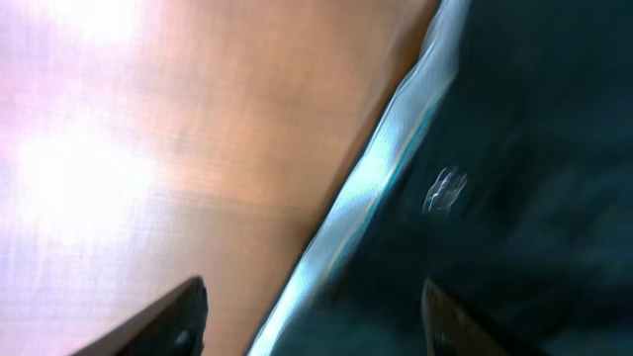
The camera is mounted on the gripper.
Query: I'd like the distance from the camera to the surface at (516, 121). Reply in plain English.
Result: Roughly 16.2 centimetres.
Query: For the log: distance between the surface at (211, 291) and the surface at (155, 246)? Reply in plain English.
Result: ~4.1 centimetres
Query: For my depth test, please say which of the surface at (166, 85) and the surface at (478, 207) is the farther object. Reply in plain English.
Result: The surface at (478, 207) is farther.
